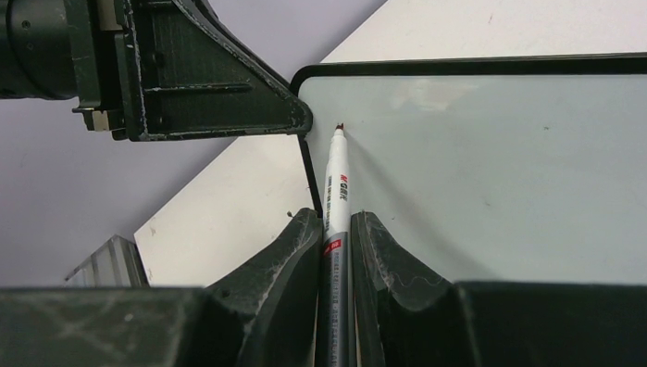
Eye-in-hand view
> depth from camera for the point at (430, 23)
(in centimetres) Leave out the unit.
51.2
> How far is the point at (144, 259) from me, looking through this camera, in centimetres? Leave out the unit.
52.9
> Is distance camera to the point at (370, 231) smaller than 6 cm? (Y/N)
N.
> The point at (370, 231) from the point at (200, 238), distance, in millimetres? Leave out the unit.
417
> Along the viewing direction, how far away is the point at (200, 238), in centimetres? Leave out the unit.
49.5
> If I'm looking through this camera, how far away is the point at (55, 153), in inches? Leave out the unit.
19.3
